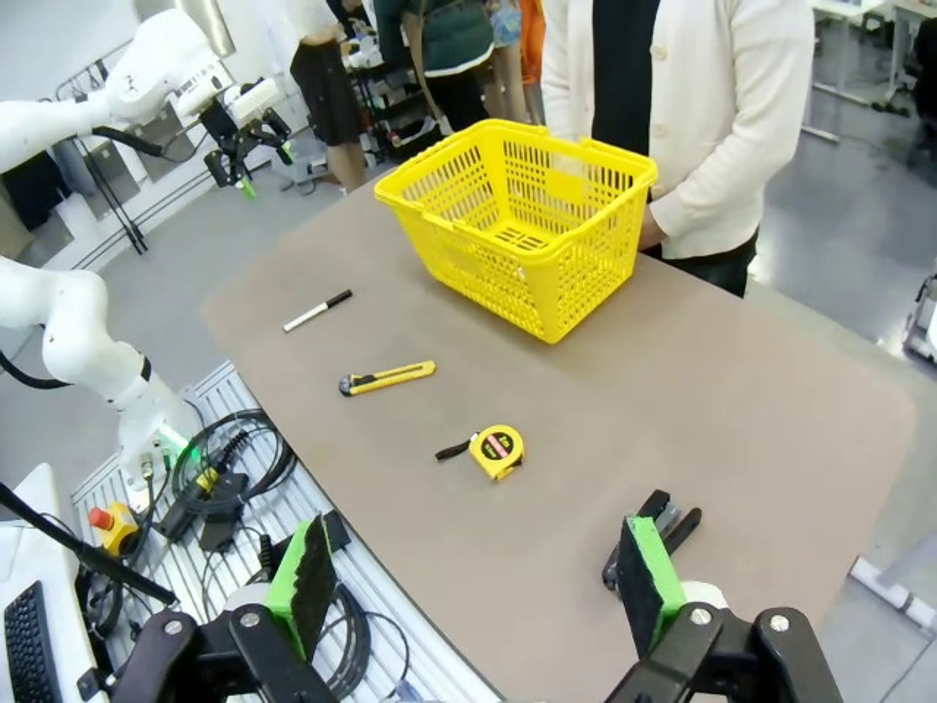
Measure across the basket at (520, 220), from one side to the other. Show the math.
True size: about 28.1 cm
Edges: (465, 296), (557, 137)
Apparent size = sqrt((557 - 465)^2 + (296 - 137)^2) = 184 px
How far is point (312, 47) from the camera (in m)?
2.17
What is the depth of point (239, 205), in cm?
350.3
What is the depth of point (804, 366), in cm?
59.7
